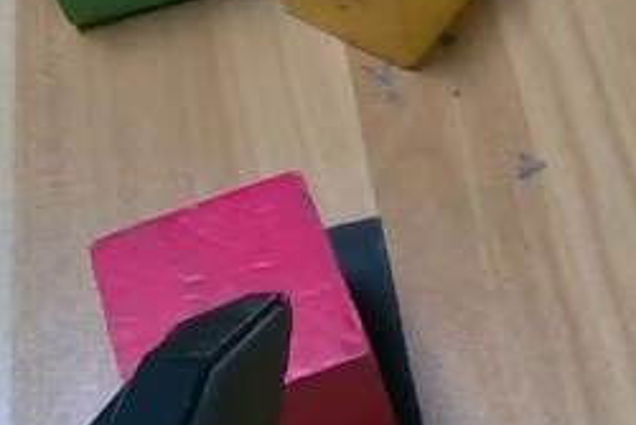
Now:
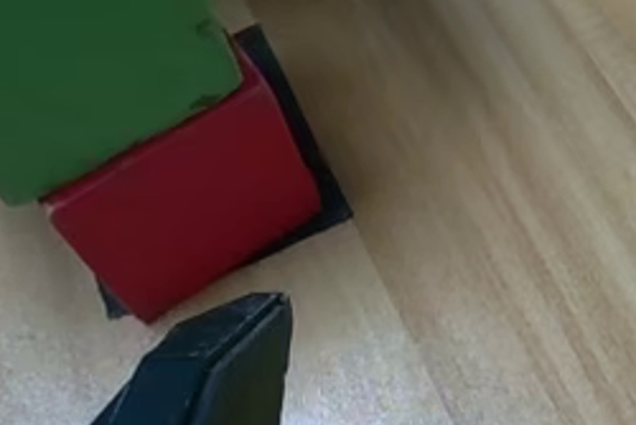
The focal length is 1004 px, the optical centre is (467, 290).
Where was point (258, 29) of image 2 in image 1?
[378, 222]
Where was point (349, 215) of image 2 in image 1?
out of view
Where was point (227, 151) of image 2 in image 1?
[320, 389]
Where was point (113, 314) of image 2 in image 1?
out of view
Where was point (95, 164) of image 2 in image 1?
hidden
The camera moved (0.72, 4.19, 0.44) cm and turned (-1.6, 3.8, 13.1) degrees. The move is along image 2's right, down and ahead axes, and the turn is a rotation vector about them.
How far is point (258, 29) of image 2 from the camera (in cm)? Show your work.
Same point in image 1: (378, 222)
Lens distortion: small
Without the rotation = (378, 222) rotated by (1.6, -3.8, -13.1) degrees = (294, 223)
Shift in y = 223 - 29 = 194 px
Pixels from centre = 223 - 290 = -67 px
Depth = (focal length * move down - pixels from centre * move ahead) / shift = (1004 * 4.19 - (-67) * 0.44) / 194 = (4206.76 - (-29.48)) / 194 = 4236.24 / 194 = 21.8 cm
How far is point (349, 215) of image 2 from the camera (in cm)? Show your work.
Same point in image 1: out of view, so can't triangulate
Depth by eye ≈ 19.3 cm
